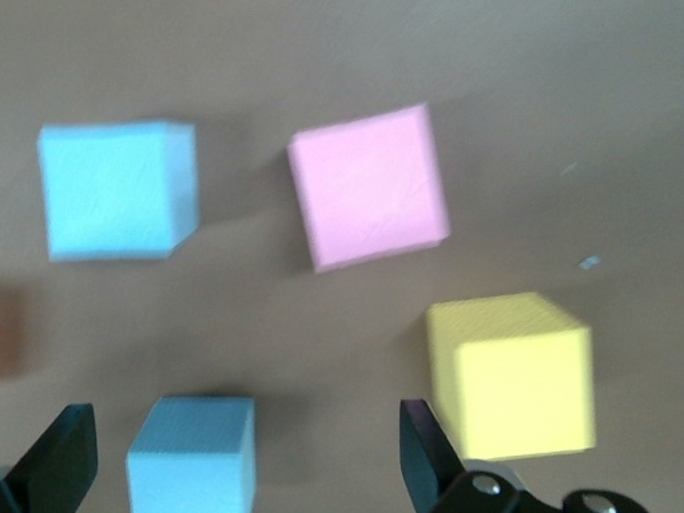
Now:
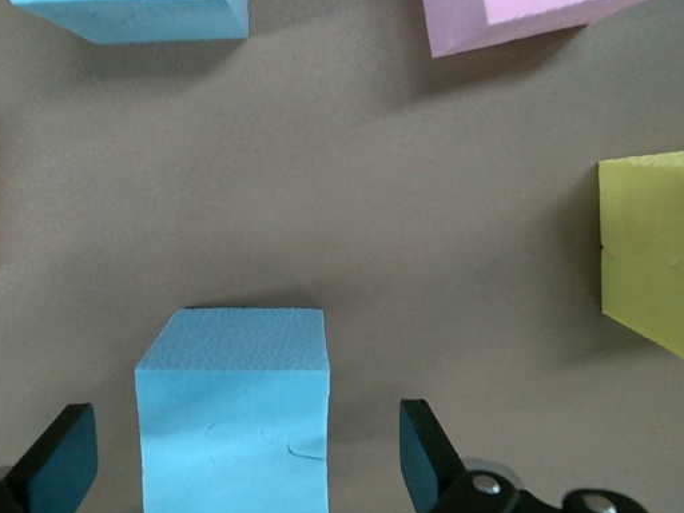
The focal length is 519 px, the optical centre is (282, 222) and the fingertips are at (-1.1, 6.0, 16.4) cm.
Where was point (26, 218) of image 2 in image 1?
[56, 340]
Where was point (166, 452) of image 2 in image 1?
[146, 504]
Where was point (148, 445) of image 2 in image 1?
[136, 502]
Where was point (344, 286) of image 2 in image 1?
[266, 382]
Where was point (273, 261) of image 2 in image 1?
[219, 366]
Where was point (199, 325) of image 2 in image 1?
[170, 414]
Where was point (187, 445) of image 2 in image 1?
[158, 499]
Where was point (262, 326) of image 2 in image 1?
[210, 415]
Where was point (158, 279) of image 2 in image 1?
[144, 377]
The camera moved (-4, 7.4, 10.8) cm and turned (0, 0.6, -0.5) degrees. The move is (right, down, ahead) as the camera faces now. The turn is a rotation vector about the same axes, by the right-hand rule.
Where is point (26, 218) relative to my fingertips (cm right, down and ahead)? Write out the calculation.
Same point in image 1: (56, 340)
Lens distortion: small
Without the rotation = (56, 340) rotated by (0, -0.6, 0.5) degrees = (48, 339)
Shift in y = 339 - 218 = 121 px
Pixels from centre = 339 - 222 = 117 px
Depth = (focal length * move down - pixels from centre * move ahead) / shift = (519 * 7.4 - 117 * 10.8) / 121 = (3840.6 - 1263.6) / 121 = 2577 / 121 = 21.3 cm
Right of the camera = (x - centre x) * depth / focal length = (26 - 282) * 21.3 / 519 = -10.5 cm
Down from the camera = (y - centre y) * depth / focal length = (218 - 222) * 21.3 / 519 = -0.2 cm
From the fingertips = (right, down, depth) - fingertips = (-10.5, -0.2, 21.3) - (-1.1, 6.0, 16.4) = (-9.4, -6.2, 4.9) cm
Between the fingers? no
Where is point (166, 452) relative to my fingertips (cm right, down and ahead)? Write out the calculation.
Same point in image 1: (146, 504)
Lens distortion: too large to triangulate
Depth ≈ 15.5 cm
Right of the camera = (x - centre x) * depth / focal length = (166 - 282) * 15.5 / 519 = -3.5 cm
Down from the camera = (y - centre y) * depth / focal length = (452 - 222) * 15.5 / 519 = 6.9 cm
From the fingertips = (right, down, depth) - fingertips = (-3.5, 6.9, 15.5) - (-1.1, 6.0, 16.4) = (-2.4, 0.9, -0.9) cm
Between the fingers? maybe
